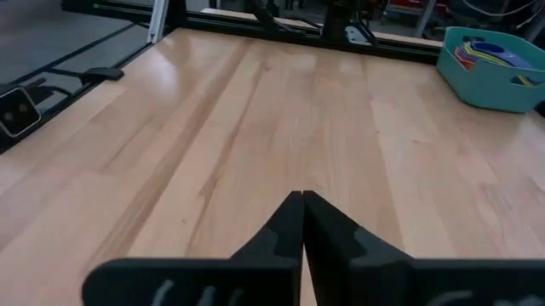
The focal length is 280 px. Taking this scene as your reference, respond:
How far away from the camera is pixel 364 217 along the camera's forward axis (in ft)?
0.88

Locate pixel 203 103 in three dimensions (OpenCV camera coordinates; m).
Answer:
(-0.099, -0.074, 0.393)

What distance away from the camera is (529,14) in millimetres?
2704

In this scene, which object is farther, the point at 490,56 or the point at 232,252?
the point at 490,56

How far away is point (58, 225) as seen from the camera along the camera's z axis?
23.0cm

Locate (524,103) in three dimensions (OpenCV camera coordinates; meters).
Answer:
(0.399, -0.082, 0.433)

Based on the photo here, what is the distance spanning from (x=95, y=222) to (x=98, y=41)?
2.89 meters

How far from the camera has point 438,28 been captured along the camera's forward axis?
299.8 cm

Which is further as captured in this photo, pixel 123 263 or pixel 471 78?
pixel 471 78

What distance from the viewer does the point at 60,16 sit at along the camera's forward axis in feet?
9.53

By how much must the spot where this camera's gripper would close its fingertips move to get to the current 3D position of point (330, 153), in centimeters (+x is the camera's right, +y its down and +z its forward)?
(5.9, -2.1, 22.6)

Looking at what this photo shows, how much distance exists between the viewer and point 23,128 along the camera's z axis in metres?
0.30

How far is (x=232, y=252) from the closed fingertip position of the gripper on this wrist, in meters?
0.14

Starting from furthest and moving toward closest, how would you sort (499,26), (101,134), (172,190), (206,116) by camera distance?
(499,26) → (206,116) → (101,134) → (172,190)

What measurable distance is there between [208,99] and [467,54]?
0.44m

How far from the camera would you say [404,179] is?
1.026 feet

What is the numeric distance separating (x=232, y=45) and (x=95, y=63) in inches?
89.80

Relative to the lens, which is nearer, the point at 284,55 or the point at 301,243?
the point at 301,243

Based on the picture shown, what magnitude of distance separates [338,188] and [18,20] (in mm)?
3796

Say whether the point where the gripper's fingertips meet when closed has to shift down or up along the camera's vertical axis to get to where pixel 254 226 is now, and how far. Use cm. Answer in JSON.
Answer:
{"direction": "down", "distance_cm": 4.6}

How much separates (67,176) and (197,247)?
6.21 inches

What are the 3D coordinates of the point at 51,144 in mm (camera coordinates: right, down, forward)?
(-246, -12, 302)

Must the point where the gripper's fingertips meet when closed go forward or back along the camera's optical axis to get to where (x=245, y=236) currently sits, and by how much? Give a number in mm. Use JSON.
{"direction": "forward", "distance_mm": 130}

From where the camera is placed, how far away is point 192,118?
14.30 inches

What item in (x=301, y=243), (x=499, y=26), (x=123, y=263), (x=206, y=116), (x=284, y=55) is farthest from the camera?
(x=499, y=26)

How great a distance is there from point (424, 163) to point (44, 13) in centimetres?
401.3

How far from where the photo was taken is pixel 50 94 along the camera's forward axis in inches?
13.52
